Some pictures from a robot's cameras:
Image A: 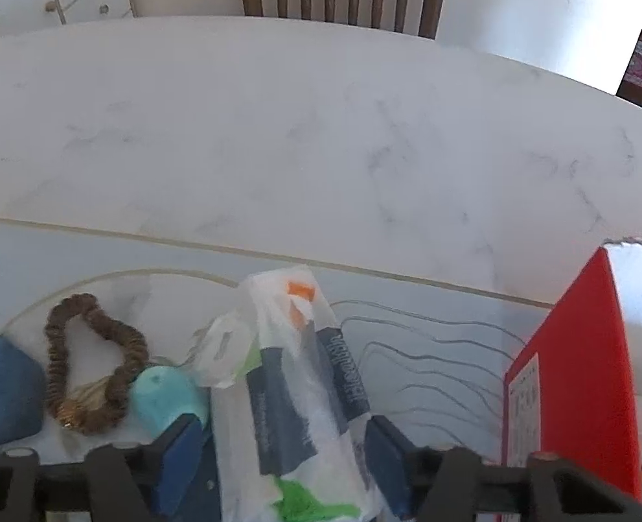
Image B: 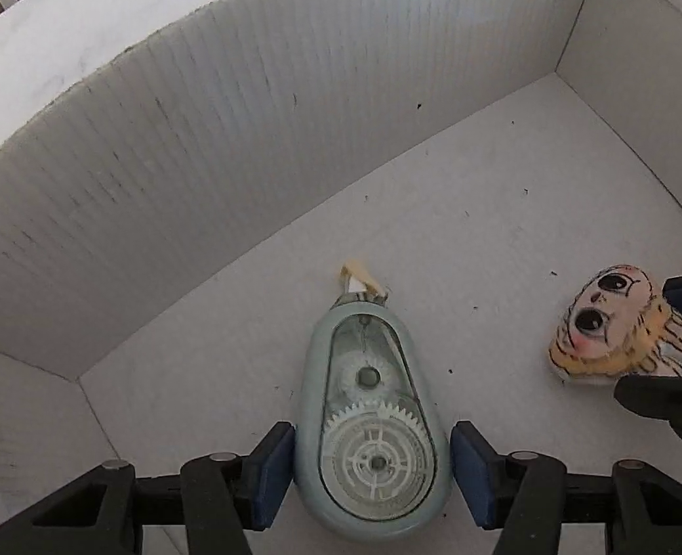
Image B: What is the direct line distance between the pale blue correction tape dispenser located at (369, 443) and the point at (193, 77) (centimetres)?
around 11.1cm
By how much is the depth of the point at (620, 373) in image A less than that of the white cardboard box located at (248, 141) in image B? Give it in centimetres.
2.7cm
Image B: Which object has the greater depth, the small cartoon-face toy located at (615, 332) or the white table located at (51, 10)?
the white table
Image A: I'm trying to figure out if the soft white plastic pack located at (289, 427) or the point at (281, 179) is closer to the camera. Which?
the soft white plastic pack located at (289, 427)
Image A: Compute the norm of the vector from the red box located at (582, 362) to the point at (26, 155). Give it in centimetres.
around 40.0cm
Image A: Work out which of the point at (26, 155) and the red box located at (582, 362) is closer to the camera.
the red box located at (582, 362)
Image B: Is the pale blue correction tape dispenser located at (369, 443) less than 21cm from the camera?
yes
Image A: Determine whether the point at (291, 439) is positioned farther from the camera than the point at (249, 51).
no
